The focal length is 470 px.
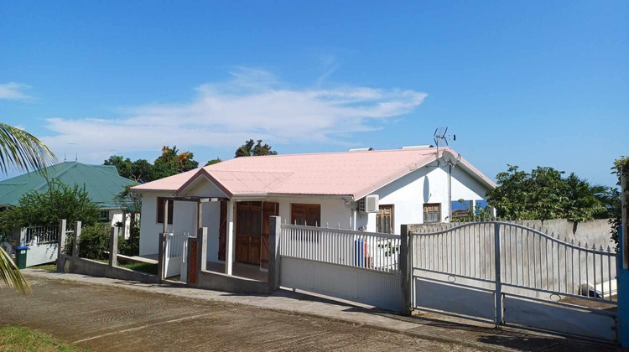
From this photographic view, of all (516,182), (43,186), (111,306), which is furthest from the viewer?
(43,186)

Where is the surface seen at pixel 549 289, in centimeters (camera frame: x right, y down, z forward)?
(371, 179, 743)

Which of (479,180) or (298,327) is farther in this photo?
(479,180)

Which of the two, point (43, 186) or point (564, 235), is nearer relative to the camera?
point (564, 235)

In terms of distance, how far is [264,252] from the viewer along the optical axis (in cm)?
1502

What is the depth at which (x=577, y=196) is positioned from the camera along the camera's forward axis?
1443 cm

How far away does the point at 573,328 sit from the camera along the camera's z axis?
7180mm

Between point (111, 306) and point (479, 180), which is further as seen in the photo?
point (479, 180)

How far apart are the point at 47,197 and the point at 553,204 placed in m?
20.6

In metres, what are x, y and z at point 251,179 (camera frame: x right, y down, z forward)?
(-2.05, 0.12, 15.27)

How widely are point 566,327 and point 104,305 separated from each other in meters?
10.0

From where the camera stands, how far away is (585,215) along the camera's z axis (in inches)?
540

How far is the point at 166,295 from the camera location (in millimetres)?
12828

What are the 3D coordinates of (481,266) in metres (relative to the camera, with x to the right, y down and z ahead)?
(3.43, 1.86, 9.65)

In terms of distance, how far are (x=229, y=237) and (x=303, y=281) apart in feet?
10.4

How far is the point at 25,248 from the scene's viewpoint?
64.7ft

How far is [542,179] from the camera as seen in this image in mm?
14453

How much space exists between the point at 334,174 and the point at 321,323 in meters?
7.45

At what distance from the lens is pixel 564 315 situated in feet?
23.9

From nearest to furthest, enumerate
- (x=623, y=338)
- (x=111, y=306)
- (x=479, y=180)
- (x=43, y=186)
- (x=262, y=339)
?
1. (x=623, y=338)
2. (x=262, y=339)
3. (x=111, y=306)
4. (x=479, y=180)
5. (x=43, y=186)

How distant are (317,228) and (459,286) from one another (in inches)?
140

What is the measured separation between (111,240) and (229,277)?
6.12 metres

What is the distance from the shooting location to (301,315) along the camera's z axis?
9.54m
